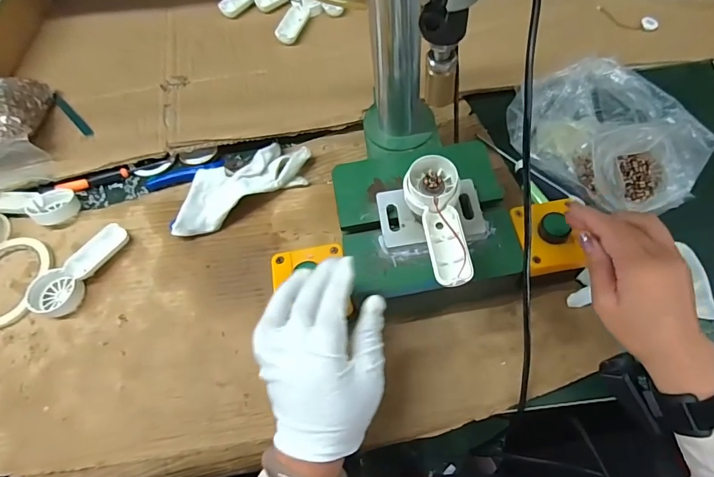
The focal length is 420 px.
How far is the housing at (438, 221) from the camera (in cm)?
34.1
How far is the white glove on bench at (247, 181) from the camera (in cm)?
47.0
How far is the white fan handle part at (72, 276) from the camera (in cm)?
44.0
